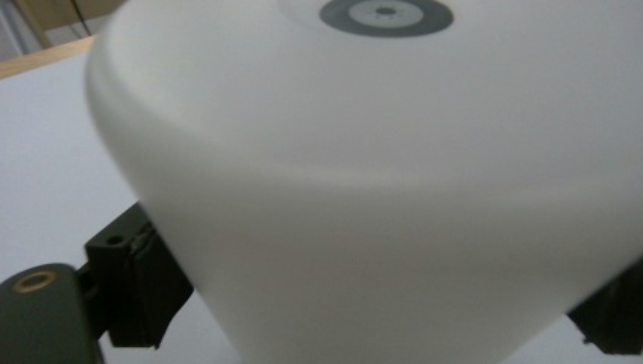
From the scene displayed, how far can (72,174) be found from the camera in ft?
0.649

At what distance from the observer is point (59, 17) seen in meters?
1.205

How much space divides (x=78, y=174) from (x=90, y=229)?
49 millimetres

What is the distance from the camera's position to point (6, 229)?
171 millimetres

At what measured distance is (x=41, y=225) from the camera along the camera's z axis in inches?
6.78

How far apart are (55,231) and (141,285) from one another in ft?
0.443

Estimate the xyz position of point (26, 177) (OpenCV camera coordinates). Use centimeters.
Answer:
(-17.8, -0.3, 19.7)

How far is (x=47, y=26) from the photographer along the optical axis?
3.956ft

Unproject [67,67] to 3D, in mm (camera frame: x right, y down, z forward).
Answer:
(-225, -102, 290)

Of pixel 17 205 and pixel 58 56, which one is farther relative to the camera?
pixel 58 56

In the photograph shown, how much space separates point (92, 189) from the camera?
0.188 m

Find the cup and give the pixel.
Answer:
(380,188)

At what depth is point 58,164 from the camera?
0.668ft

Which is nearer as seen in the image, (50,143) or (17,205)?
(17,205)

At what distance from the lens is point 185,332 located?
135 millimetres

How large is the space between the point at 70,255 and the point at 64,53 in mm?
279

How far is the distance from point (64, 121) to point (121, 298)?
0.221m
